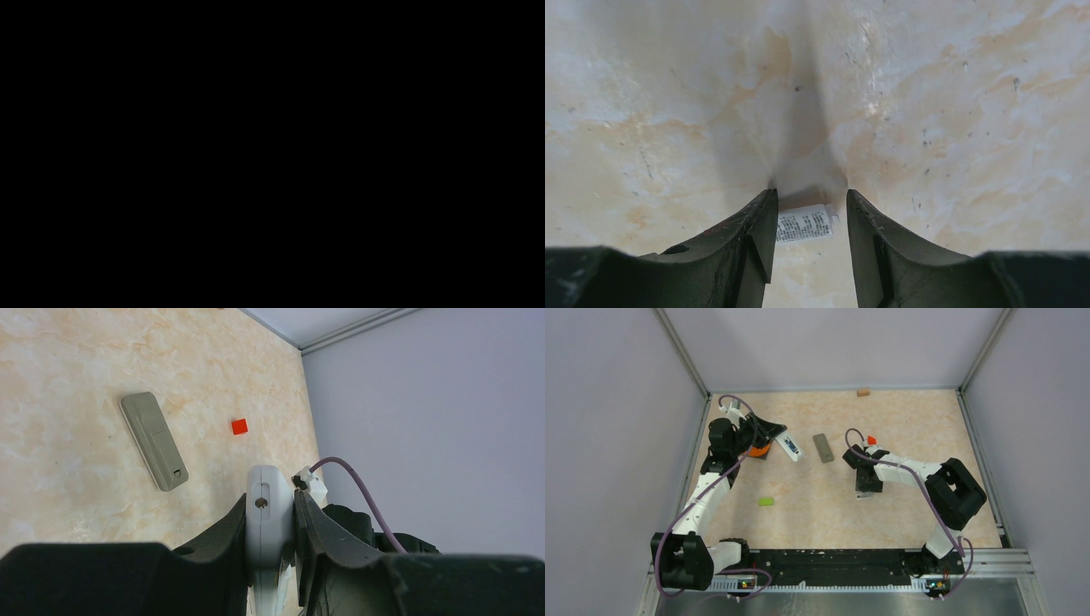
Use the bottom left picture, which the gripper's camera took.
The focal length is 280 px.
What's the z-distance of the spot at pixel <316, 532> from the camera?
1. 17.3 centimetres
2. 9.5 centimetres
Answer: 2
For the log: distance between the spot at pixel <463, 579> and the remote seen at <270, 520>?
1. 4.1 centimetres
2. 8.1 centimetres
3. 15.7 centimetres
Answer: 2
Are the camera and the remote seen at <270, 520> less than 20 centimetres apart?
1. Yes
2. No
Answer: 1
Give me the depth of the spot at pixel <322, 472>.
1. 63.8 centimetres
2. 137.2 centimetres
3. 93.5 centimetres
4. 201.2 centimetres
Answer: 3
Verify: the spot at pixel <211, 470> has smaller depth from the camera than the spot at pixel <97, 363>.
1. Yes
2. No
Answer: 2
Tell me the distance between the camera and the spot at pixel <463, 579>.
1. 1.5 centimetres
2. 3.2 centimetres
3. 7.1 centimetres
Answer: 2
